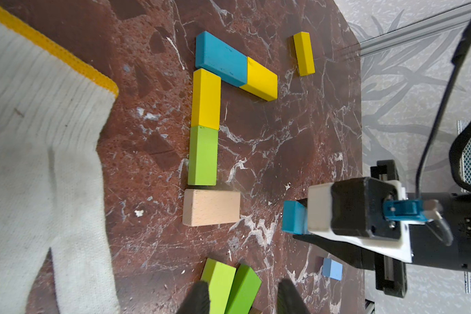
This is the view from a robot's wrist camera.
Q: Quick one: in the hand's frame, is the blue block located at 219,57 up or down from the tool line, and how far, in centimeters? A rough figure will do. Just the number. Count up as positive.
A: 7
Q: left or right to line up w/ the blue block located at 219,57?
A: left
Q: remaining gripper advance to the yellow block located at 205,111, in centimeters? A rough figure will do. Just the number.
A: 14
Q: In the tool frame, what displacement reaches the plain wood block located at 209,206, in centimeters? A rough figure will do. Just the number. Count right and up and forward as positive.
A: (-3, -4, 10)
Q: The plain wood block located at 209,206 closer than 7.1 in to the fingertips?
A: yes
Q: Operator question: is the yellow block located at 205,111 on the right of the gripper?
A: no
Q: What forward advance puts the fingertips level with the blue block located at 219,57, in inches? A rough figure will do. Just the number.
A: 7
